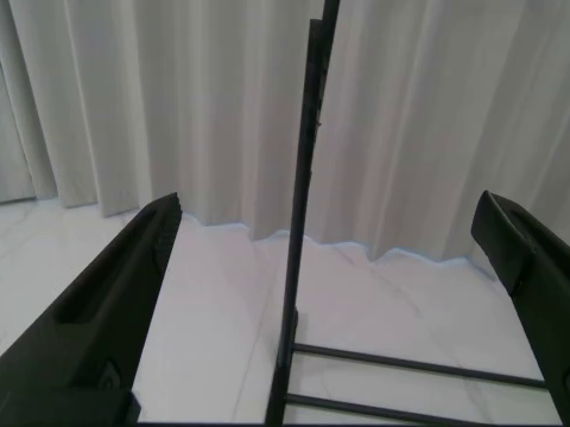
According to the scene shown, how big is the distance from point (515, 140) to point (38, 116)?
4.930ft

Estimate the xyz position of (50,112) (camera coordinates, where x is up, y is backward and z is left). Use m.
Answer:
(0.327, -1.252, 0.753)

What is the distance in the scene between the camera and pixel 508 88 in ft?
3.470

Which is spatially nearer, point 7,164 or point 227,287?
point 227,287

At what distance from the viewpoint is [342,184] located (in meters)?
1.271

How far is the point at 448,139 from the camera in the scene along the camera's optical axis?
116.1 cm

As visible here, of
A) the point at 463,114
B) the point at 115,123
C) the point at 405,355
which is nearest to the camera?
the point at 405,355

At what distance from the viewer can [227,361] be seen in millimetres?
911

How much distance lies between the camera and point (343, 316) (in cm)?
107.4

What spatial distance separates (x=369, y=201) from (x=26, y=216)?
1.176 m

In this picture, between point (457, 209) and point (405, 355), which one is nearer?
point (405, 355)

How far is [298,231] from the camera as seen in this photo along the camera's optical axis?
0.657m

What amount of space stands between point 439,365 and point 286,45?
3.105 feet

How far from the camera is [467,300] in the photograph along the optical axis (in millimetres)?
1176

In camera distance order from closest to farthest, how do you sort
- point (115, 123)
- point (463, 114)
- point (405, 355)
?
point (405, 355) → point (463, 114) → point (115, 123)

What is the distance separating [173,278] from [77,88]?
2.211 ft

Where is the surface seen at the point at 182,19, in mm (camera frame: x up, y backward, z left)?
(560, -1115, 295)

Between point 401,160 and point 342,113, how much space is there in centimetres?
23.8

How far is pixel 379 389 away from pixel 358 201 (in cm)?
62.8

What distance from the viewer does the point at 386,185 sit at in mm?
1223

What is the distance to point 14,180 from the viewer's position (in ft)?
4.548

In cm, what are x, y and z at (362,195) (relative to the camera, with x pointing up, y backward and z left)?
(6.2, -129.7, -26.5)

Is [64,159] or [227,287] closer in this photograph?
[227,287]
